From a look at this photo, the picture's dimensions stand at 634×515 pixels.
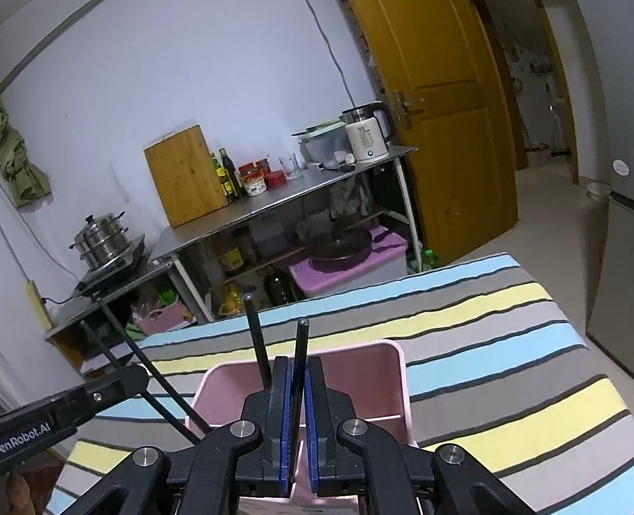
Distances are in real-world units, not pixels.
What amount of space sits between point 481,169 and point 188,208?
5.196 feet

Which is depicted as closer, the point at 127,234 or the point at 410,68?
the point at 410,68

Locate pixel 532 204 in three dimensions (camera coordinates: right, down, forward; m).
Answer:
(1.674, -0.456, 1.985)

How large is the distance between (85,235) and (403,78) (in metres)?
1.574

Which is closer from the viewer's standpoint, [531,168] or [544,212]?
[544,212]

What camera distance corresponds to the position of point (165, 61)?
120.9 cm

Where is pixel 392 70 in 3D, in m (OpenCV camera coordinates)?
(0.361, -0.872, 1.230)

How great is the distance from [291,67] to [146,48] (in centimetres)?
76.5

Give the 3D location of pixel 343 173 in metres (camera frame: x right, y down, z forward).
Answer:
(0.109, -0.338, 1.224)

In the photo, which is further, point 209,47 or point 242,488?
point 209,47

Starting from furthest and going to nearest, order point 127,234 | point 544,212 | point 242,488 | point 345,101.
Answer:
point 544,212
point 345,101
point 127,234
point 242,488

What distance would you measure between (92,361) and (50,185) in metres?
0.955

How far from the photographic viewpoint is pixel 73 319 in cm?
99.5

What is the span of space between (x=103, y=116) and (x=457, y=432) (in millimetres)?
1772

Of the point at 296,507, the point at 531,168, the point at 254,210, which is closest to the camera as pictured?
the point at 296,507

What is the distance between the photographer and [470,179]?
1.548 metres

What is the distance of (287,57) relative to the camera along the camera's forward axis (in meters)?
1.383

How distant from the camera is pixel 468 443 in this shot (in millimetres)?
220

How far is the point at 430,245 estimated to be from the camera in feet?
5.175

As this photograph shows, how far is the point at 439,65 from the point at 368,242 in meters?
1.008

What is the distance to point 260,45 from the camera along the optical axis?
1.324 metres

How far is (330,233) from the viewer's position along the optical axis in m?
1.488

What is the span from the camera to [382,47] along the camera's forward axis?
1179mm
